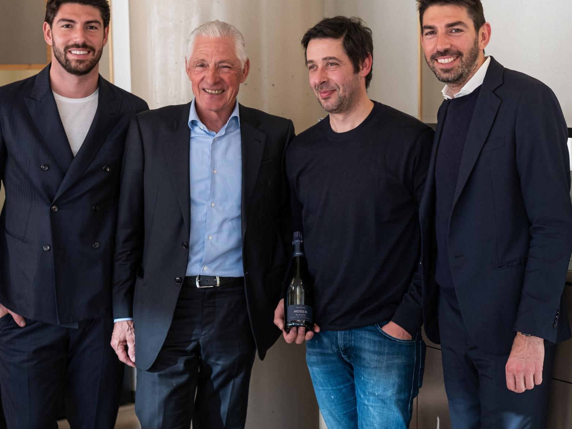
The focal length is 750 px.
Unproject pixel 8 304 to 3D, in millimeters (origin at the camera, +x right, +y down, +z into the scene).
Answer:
(-960, 311, 2561)

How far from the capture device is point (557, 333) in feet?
7.19

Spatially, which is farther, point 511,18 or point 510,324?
point 511,18

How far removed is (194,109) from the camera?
2.56 meters

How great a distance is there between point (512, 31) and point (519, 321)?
128 cm

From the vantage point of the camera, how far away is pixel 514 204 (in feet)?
6.84

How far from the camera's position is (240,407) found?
2652mm

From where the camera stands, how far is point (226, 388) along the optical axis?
2610mm

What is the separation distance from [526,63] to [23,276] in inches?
78.2

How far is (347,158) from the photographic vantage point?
95.9 inches

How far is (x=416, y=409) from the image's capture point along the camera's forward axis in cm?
288

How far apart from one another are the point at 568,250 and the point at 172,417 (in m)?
1.39

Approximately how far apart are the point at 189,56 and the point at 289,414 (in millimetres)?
1589

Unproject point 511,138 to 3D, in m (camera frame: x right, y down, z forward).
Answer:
(0.62, -0.21, 2.06)

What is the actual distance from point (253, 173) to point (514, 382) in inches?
41.7

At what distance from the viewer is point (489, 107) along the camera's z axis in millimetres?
2113

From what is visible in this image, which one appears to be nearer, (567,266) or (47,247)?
(567,266)

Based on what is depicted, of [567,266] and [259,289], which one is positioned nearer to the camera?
[567,266]

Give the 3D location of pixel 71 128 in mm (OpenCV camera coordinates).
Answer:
(-746, -300, 2579)

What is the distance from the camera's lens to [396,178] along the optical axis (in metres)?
2.39

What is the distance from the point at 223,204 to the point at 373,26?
1279 millimetres
